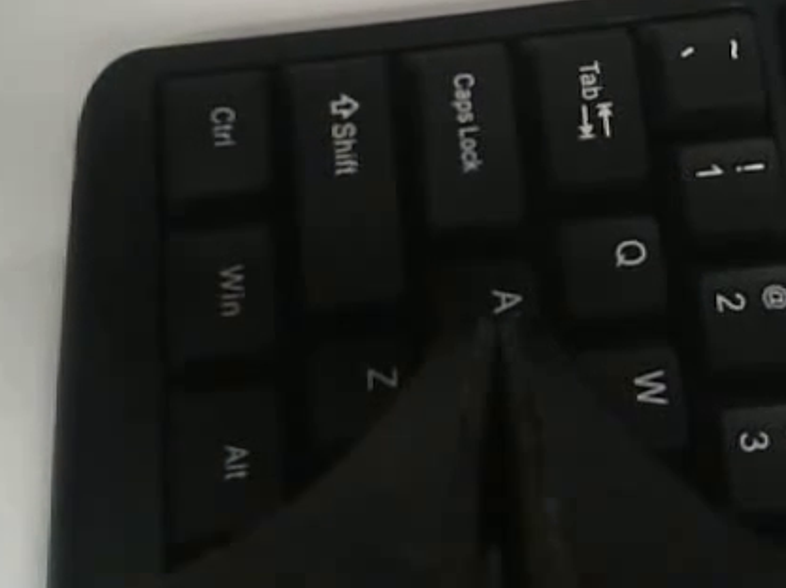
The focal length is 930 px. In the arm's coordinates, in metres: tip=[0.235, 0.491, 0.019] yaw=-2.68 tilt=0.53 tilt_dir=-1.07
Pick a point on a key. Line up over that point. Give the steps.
Key: pixel (506, 296)
Where the gripper would land: (493, 416)
Error right in the image ≈ 0.001 m
Error up in the image ≈ 0.018 m
Image right, in the arm's axes = (cos(yaw), sin(yaw)) = (cos(-2.68), sin(-2.68)) = (-0.895, -0.445)
Image up, in the arm's axes = (-sin(yaw), cos(yaw)) = (0.445, -0.895)
Move = error right × image right + error up × image up = 0.001 × (-0.895, -0.445) + 0.018 × (0.445, -0.895) = (0.007, -0.017) m
Target = tip + move = (0.235, 0.491) + (0.007, -0.017) = (0.242, 0.474) m
Length of the move = √(0.007² + (-0.017)²) = 0.018 m
Lined up before the move (within 0.02 m)? 0.018 < 0.02, so yes
